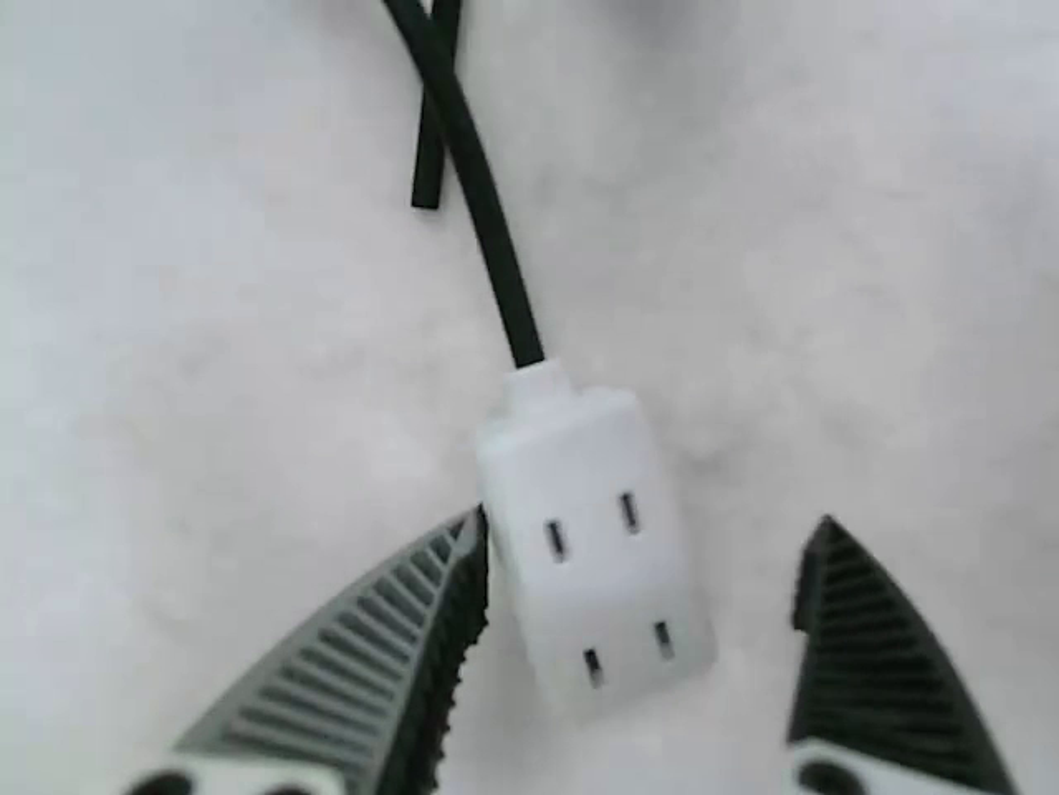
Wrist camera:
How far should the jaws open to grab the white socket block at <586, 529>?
3.0cm
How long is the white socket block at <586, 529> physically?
5.7cm
